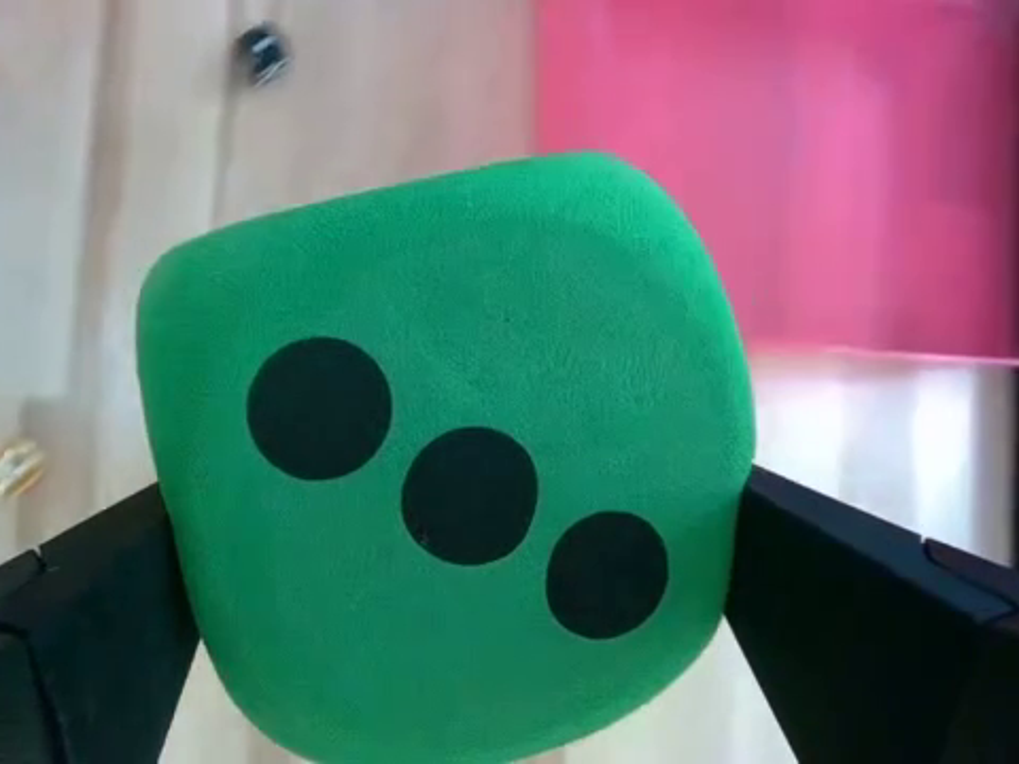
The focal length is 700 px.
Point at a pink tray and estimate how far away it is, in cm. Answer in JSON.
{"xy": [824, 117], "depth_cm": 30.4}
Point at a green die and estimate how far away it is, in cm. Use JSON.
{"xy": [446, 391], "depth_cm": 8.3}
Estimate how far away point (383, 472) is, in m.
0.083
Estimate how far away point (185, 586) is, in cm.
8.8
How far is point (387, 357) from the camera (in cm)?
8.2
